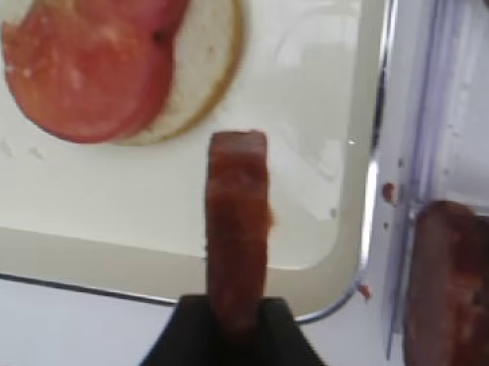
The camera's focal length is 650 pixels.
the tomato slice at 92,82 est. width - 4.2 cm
